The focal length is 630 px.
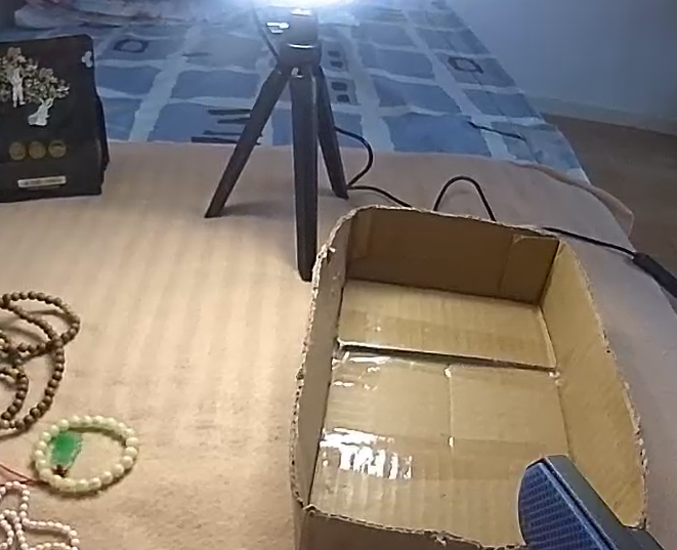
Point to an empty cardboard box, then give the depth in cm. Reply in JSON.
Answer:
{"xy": [459, 391], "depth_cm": 39.7}

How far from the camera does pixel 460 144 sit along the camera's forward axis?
2.476 ft

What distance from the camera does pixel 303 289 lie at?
0.481m

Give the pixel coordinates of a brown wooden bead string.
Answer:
(10, 352)

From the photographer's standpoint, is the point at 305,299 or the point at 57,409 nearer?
the point at 57,409

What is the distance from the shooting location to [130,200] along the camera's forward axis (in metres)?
0.566

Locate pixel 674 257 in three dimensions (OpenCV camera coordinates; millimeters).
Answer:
(722, -37, 1211)

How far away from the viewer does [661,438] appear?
387 mm

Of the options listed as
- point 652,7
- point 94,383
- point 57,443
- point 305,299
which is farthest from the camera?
point 652,7

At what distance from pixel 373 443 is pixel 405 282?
0.157 metres

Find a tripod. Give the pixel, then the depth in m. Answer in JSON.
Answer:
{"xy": [303, 88], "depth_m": 0.467}

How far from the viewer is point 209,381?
0.390 metres

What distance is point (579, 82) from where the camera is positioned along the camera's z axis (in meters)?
1.764

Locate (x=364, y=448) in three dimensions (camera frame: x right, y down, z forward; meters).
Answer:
(0.016, 0.099, 0.352)

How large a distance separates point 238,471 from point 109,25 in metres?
1.066

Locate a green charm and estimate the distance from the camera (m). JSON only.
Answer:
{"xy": [65, 448], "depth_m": 0.330}

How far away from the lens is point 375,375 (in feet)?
1.316

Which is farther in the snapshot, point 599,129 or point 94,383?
point 599,129

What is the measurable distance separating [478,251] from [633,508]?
237mm

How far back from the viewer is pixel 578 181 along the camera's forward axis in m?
0.689

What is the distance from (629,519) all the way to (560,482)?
0.213 meters
